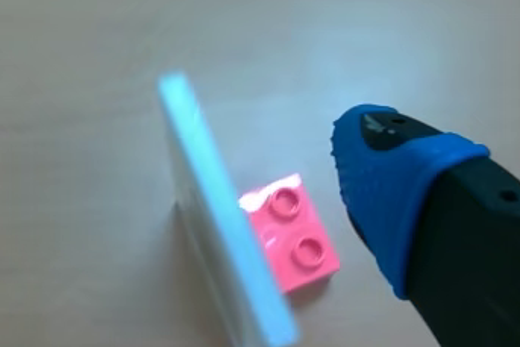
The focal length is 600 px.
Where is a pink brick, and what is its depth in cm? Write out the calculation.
Position in the image: (296, 237)
Edges: (268, 186), (313, 282)
Span in pixels = √((313 - 268)² + (282 - 186)²) = 106 px
Physical span ≈ 3.5 cm
Distance from the camera = focal length · physical span / span in pixels = 600 · 3.5 / 106 = 19.8 cm
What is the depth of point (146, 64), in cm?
23.8
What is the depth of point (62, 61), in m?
0.239
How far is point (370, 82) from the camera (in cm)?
23.6
